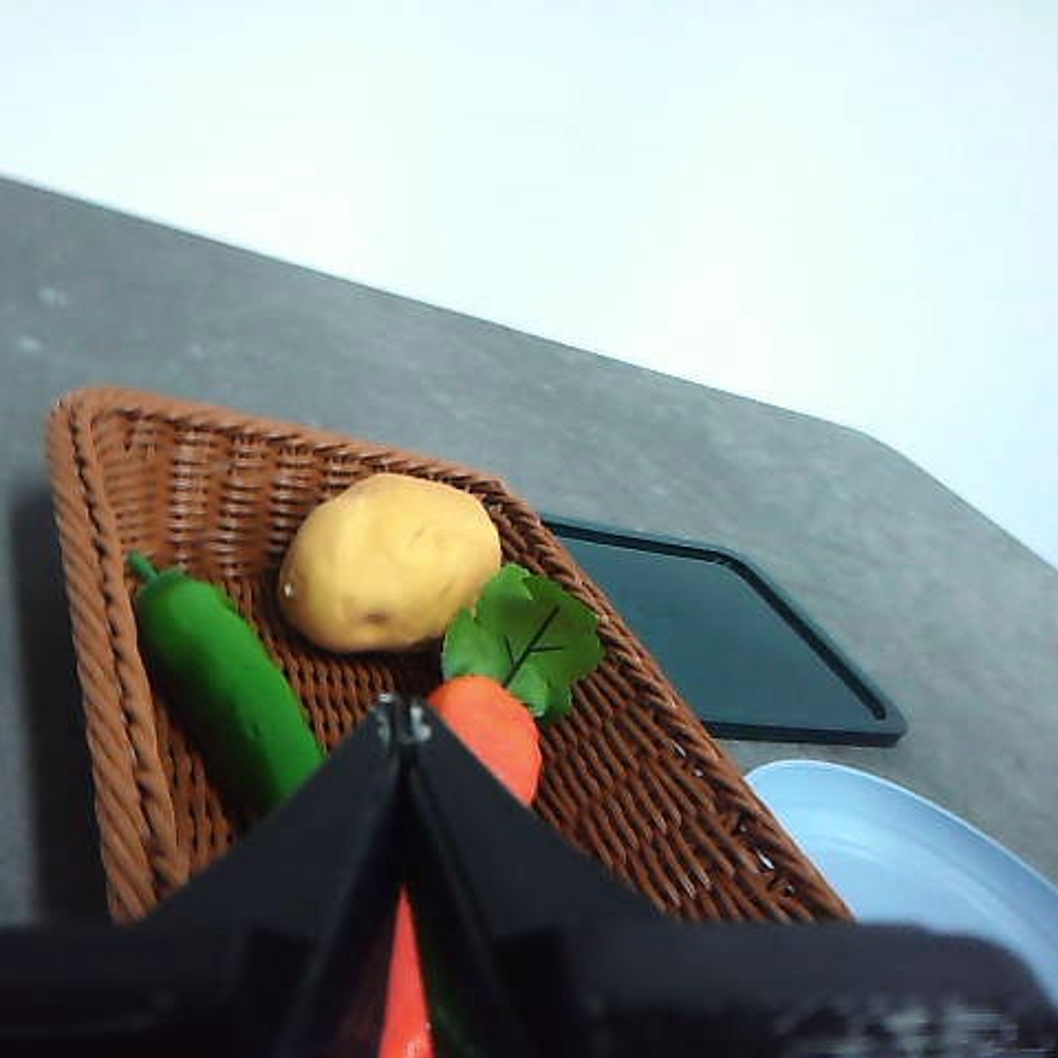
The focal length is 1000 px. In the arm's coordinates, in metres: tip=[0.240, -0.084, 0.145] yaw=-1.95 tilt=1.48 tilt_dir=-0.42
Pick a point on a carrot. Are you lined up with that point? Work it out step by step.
Carrot: at (490, 735)
Where the gripper would land if lowered vertically: below the picture
Offset right in the picture ≈ 0.063 m
Offset up in the picture ≈ 0.128 m
Picture right, in the arm's axes = (cos(yaw), sin(yaw)) = (cos(-1.95), sin(-1.95)) = (-0.370, -0.929)
Picture up, in the arm's axes = (-sin(yaw), cos(yaw)) = (0.929, -0.370)
Move = offset right × picture right + offset up × picture up = 0.063 × (-0.370, -0.929) + 0.128 × (0.929, -0.370) = (0.096, -0.106) m
Goal = tip + move = (0.240, -0.084) + (0.096, -0.106) = (0.336, -0.190) m
Length of the move = √(0.096² + (-0.106)²) = 0.143 m
Lined up (within 0.02 m)? 0.143 ≥ 0.02, so no
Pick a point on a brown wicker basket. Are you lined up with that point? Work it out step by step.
Brown wicker basket: at (98, 598)
Where the gripper would land if lowered vertically: below the picture
Offset right in the picture ≈ -0.052 m
Offset up in the picture ≈ 0.107 m
Picture right, in the arm's axes = (cos(yaw), sin(yaw)) = (cos(-1.95), sin(-1.95)) = (-0.370, -0.929)
Picture up, in the arm's axes = (-sin(yaw), cos(yaw)) = (0.929, -0.370)
Move = offset right × picture right + offset up × picture up = -0.052 × (-0.370, -0.929) + 0.107 × (0.929, -0.370) = (0.119, 0.009) m
Goal = tip + move = (0.240, -0.084) + (0.119, 0.009) = (0.359, -0.075) m
Length of the move = √(0.119² + 0.009²) = 0.119 m
Lined up (within 0.02 m)? 0.119 ≥ 0.02, so no
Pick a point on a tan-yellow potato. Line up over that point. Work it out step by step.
Tan-yellow potato: at (386, 558)
Where the gripper would land if lowered vertically: below the picture
Offset right in the picture ≈ 0.023 m
Offset up in the picture ≈ 0.186 m
Picture right, in the arm's axes = (cos(yaw), sin(yaw)) = (cos(-1.95), sin(-1.95)) = (-0.370, -0.929)
Picture up, in the arm's axes = (-sin(yaw), cos(yaw)) = (0.929, -0.370)
Move = offset right × picture right + offset up × picture up = 0.023 × (-0.370, -0.929) + 0.186 × (0.929, -0.370) = (0.164, -0.090) m
Goal = tip + move = (0.240, -0.084) + (0.164, -0.090) = (0.404, -0.174) m
Length of the move = √(0.164² + (-0.090)²) = 0.187 m
Lined up to begin with (within 0.02 m)? 0.187 ≥ 0.02, so no
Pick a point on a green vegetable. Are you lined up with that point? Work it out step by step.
Green vegetable: at (225, 682)
Where the gripper would land if lowered vertically: below the picture
Offset right in the picture ≈ -0.015 m
Offset up in the picture ≈ 0.126 m
Picture right, in the arm's axes = (cos(yaw), sin(yaw)) = (cos(-1.95), sin(-1.95)) = (-0.370, -0.929)
Picture up, in the arm's axes = (-sin(yaw), cos(yaw)) = (0.929, -0.370)
Move = offset right × picture right + offset up × picture up = -0.015 × (-0.370, -0.929) + 0.126 × (0.929, -0.370) = (0.123, -0.033) m
Goal = tip + move = (0.240, -0.084) + (0.123, -0.033) = (0.363, -0.117) m
Length of the move = √(0.123² + (-0.033)²) = 0.127 m
Lined up (within 0.02 m)? 0.127 ≥ 0.02, so no
